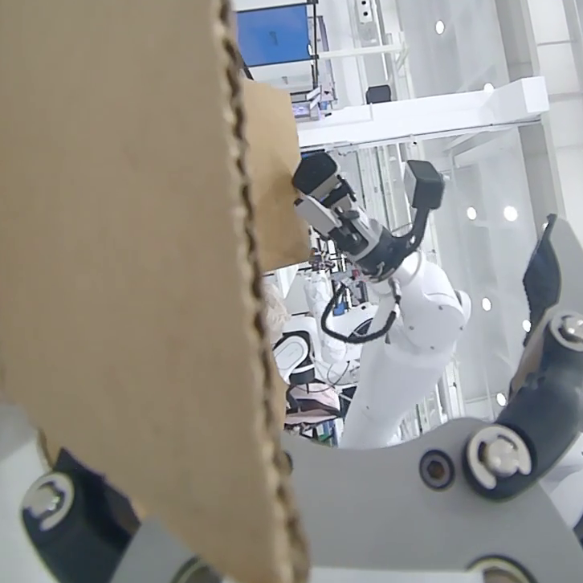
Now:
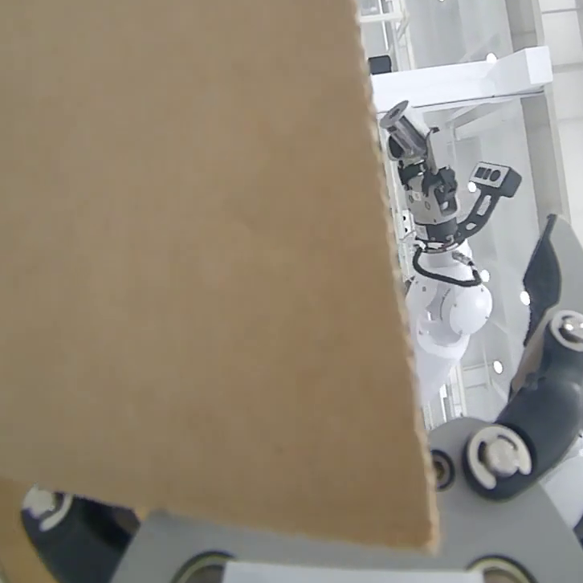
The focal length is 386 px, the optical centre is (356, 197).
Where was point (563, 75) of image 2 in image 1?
[559, 104]
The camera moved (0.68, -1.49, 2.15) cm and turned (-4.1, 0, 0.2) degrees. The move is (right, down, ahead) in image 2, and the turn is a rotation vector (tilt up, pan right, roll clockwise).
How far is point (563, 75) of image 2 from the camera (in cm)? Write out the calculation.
In image 1: (559, 104)
Lens distortion: small
Without the rotation = (559, 104) rotated by (4.1, 0, -0.2) degrees = (563, 73)
Shift in y = 73 − 75 = -2 px, too small to triangulate
Depth ≈ 482.0 cm
